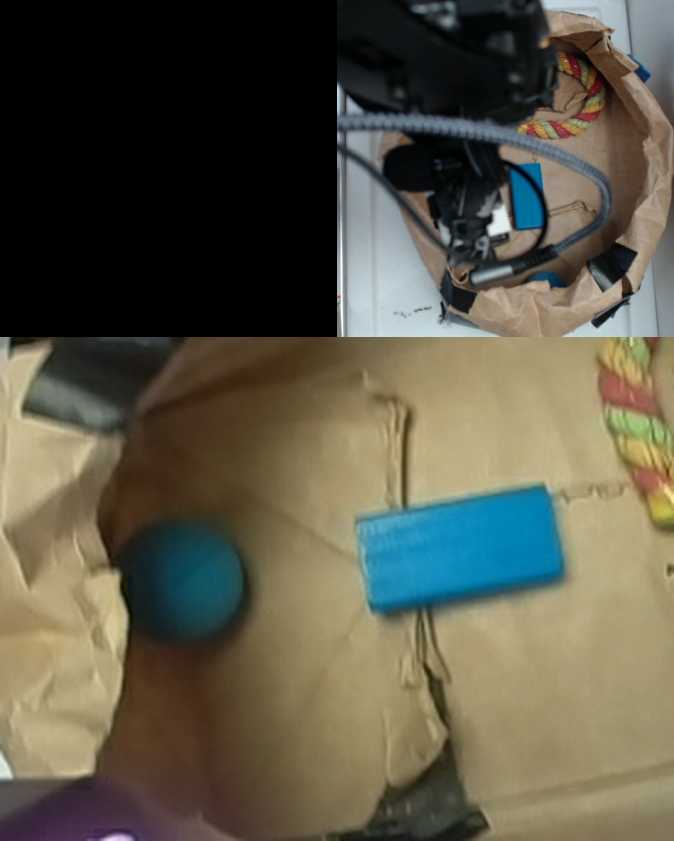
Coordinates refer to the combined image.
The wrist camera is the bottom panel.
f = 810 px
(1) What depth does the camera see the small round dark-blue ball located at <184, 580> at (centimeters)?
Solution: I'd say 25.4 centimeters.
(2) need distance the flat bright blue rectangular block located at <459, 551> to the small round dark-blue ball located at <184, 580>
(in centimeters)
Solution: That's roughly 8.7 centimeters.
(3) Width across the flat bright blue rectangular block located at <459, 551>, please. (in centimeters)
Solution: I'd say 3.2 centimeters.
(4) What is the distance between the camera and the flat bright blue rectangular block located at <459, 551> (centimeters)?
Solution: Approximately 25.5 centimeters.
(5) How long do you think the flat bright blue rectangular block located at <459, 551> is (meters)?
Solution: I'd put the flat bright blue rectangular block located at <459, 551> at 0.064 meters.
